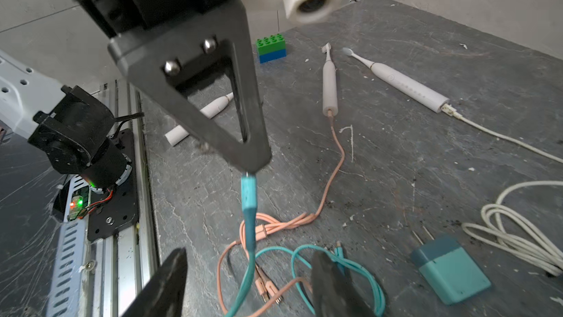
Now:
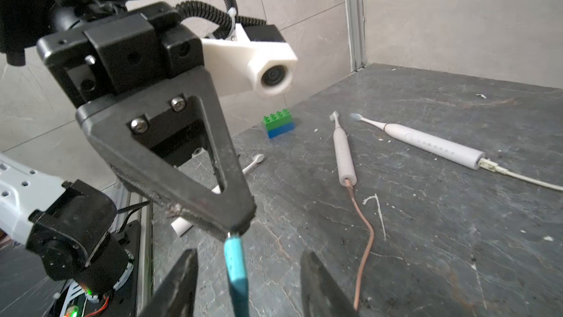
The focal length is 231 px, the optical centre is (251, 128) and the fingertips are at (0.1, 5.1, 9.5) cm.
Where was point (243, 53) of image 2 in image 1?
out of view
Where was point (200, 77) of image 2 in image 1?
[234, 14]
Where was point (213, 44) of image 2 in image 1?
out of view
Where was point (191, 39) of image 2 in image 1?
out of view
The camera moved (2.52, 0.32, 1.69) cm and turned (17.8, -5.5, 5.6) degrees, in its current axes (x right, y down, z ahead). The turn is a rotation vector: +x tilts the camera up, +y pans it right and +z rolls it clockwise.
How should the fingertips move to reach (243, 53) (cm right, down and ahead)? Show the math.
Same point in image 1: out of view, so can't triangulate
Depth ≈ 15.6 cm
Right of the camera ≈ -0.5 cm
Down from the camera ≈ -4.7 cm
Offset = (right, down, depth) - fingertips = (-0.5, -4.7, 15.6) - (0.1, 5.1, 9.5) = (-0.6, -9.8, 6.1) cm
If I closed now, would that point be between the fingertips? no
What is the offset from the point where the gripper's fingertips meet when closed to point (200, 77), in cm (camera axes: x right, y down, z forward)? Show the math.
Same point in image 1: (234, 14)
Lens distortion: small
Corrected for the turn = (234, 14) rotated by (-17.8, 5.5, -5.6) degrees = (250, 95)
Shift in x = 250 - 200 = 50 px
Pixels from centre = 250 - 251 = -1 px
Depth = (focal length × move right - pixels from centre × move ahead) / shift = (231 × 2.52 - (-1) × 1.69) / 50 = (582.12 - (-1.69)) / 50 = 583.81 / 50 = 11.7 cm
Right of the camera ≈ -2.6 cm
Down from the camera ≈ -2.4 cm
Offset = (right, down, depth) - fingertips = (-2.6, -2.4, 11.7) - (0.1, 5.1, 9.5) = (-2.7, -7.5, 2.2) cm
If I closed now, would that point be between the fingertips? no
